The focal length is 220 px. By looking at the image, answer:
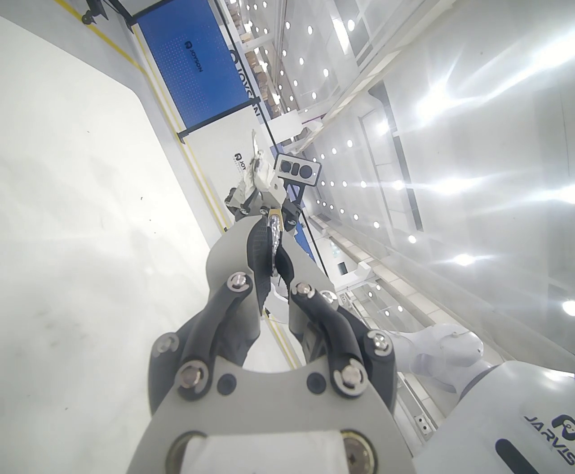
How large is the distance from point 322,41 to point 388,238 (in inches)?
224.62

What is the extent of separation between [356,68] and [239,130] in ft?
12.834

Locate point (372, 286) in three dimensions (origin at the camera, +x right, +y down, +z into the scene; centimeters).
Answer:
(303.2, 160.7, 693.2)

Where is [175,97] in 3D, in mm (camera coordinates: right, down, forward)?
(-1354, -1823, 2713)

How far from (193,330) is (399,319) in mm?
7329

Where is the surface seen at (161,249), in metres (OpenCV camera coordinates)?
(-0.233, 0.025, 0.417)

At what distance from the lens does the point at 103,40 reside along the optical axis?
1784 mm

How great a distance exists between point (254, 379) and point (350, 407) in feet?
0.091

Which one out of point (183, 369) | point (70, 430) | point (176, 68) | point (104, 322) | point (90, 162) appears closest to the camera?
point (183, 369)

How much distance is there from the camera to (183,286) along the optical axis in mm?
448

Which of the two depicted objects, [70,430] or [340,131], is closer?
[70,430]

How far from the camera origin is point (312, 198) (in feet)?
26.820

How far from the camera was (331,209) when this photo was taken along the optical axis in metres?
8.294

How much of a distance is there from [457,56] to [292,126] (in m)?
4.098

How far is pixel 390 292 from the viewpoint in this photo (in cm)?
643.5

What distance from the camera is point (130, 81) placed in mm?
2082

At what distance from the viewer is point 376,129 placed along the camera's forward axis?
536.7 centimetres

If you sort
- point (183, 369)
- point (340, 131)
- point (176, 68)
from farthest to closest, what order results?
point (340, 131) > point (176, 68) > point (183, 369)

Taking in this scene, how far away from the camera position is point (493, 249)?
383.7cm

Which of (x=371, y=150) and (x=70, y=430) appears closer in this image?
(x=70, y=430)

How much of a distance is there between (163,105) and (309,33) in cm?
502.4

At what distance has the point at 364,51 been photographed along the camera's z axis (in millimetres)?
4345

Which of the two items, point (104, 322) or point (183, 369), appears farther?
point (104, 322)
